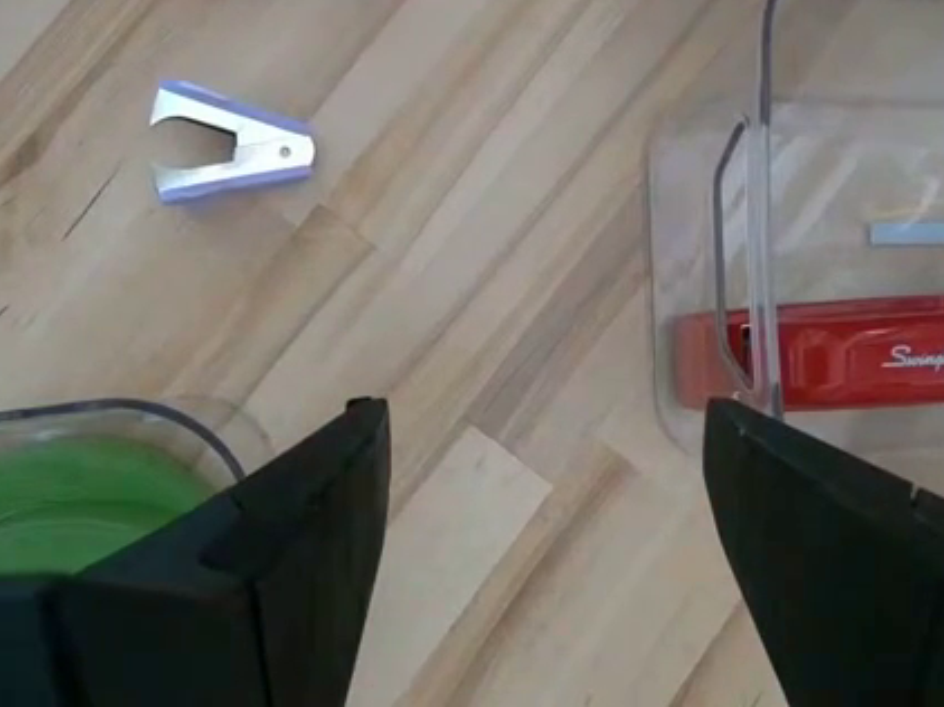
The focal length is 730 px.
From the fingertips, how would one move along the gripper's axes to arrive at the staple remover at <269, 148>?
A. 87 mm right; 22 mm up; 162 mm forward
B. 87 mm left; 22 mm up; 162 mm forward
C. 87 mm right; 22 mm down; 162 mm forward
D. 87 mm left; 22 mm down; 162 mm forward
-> B
